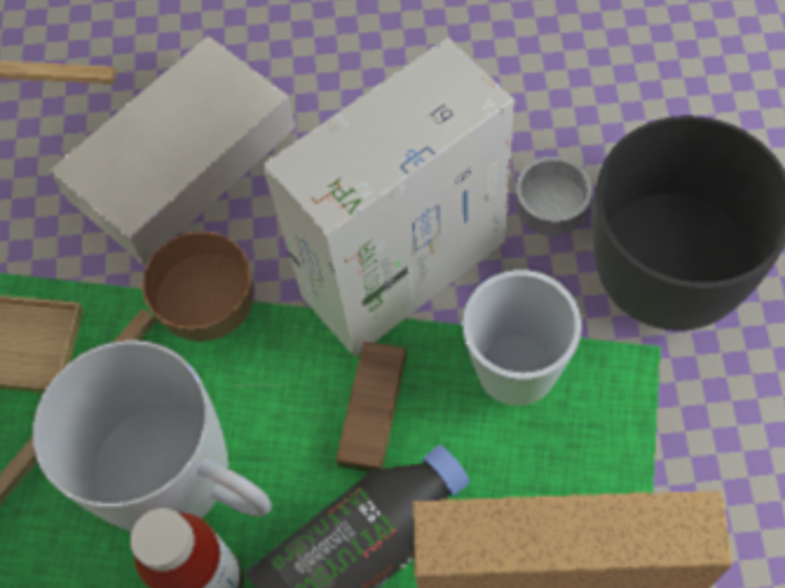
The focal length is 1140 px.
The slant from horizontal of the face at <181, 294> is 0 degrees.
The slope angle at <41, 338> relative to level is 0 degrees.
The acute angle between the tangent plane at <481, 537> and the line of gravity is 90 degrees.
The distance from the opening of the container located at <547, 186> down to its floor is 1.8 centimetres.
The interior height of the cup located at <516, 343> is 7.3 centimetres.
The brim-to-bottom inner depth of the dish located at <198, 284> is 2.5 centimetres.
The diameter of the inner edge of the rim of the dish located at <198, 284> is 7.0 centimetres.
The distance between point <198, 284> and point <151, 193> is 7.0 centimetres.
